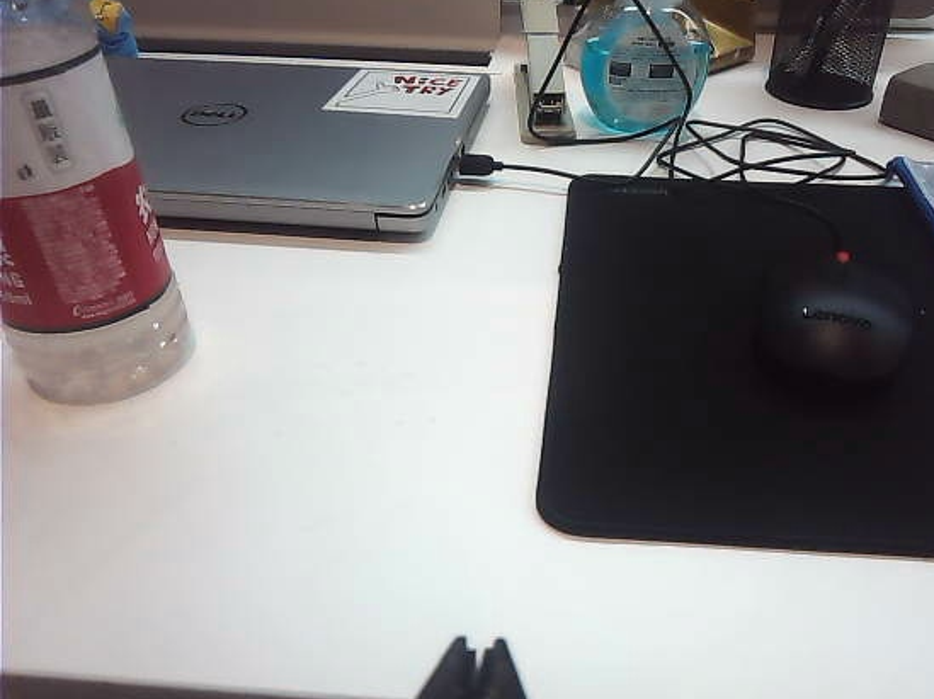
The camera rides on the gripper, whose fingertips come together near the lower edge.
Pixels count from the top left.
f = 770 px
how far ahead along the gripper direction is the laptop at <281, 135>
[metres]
0.412 metres
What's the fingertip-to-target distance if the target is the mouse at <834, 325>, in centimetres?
24.5 centimetres
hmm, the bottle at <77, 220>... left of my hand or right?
left
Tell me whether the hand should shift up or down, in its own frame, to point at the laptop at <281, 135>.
down
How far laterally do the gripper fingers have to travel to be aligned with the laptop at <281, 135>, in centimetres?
left 16.6 centimetres
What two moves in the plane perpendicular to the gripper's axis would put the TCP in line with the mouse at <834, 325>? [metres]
right 0.114 metres, down 0.062 metres
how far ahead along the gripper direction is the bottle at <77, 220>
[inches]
7.4 inches
